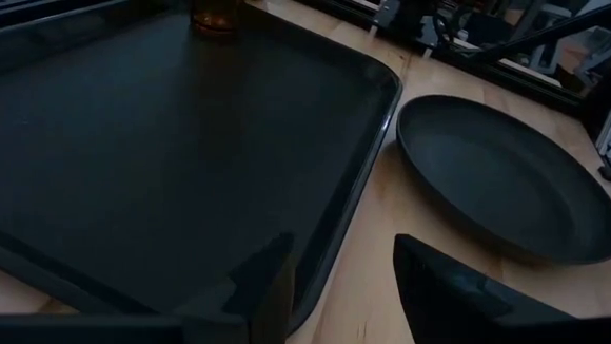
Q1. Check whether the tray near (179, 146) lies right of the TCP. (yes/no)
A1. No.

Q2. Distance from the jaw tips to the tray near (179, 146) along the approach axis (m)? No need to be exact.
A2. 0.19 metres.

